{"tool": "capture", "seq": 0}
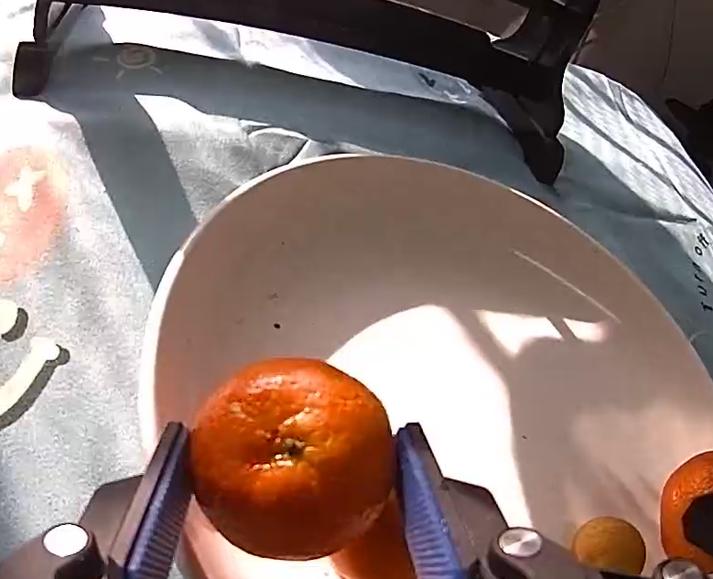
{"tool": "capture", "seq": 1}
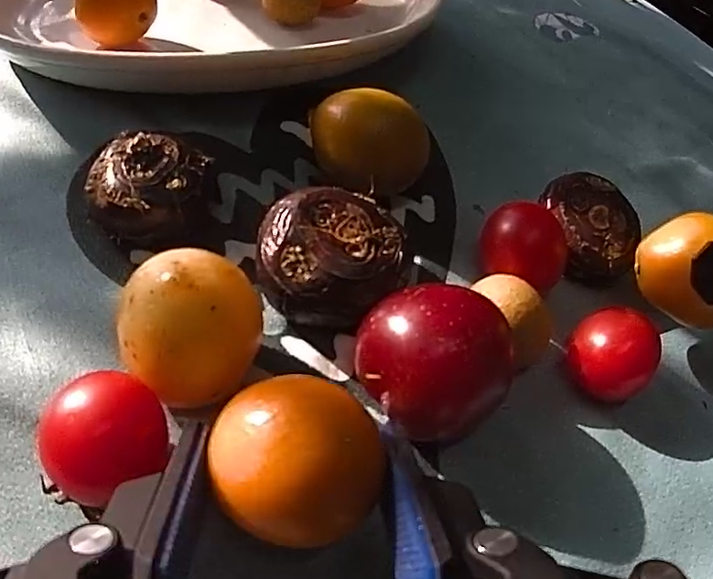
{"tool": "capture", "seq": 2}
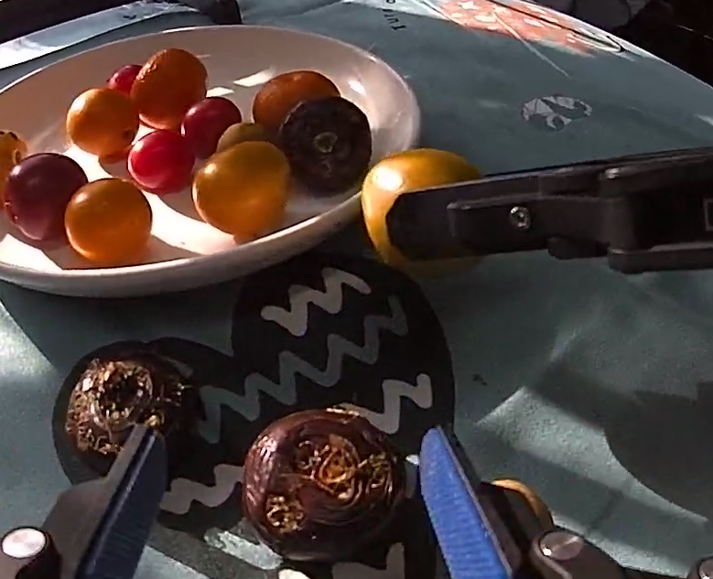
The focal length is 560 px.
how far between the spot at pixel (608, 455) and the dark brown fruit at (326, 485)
Around 10.2 cm.
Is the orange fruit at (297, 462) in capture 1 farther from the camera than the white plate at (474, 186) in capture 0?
No.
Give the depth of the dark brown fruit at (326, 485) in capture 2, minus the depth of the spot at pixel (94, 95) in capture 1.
-6.8 cm.
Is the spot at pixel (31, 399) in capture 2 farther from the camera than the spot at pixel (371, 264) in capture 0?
No.
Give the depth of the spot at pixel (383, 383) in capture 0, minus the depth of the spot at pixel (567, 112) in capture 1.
-7.0 cm.
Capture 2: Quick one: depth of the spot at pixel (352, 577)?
Around 14.5 cm.
